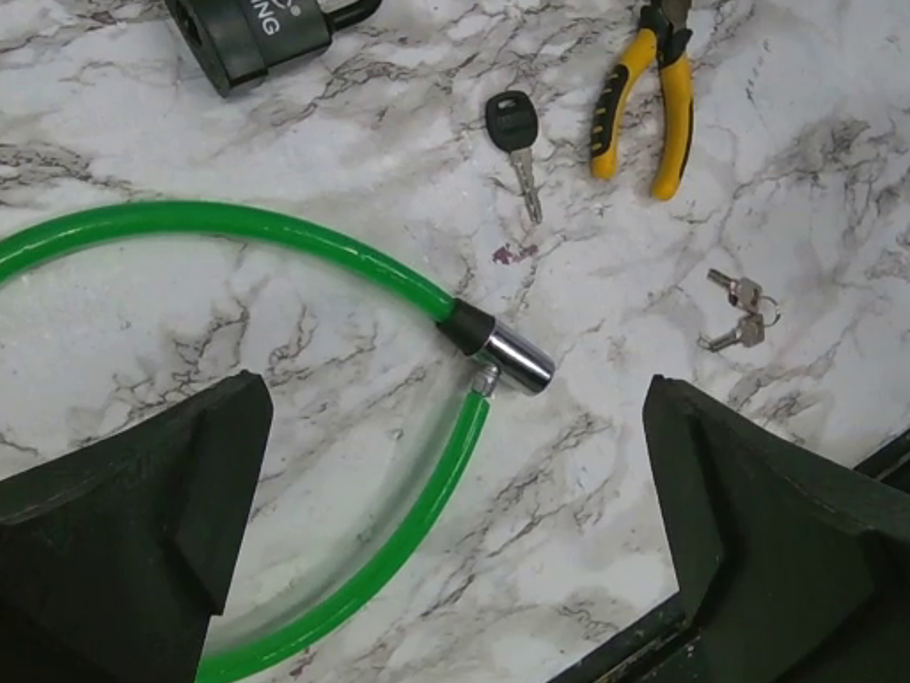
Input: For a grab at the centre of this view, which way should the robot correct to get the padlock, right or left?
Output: left
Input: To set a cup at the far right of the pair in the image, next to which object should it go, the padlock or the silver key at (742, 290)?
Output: the silver key
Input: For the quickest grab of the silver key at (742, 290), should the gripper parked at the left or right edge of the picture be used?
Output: right
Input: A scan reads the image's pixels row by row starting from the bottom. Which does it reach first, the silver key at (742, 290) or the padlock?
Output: the silver key
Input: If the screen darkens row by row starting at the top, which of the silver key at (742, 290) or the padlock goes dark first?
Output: the padlock
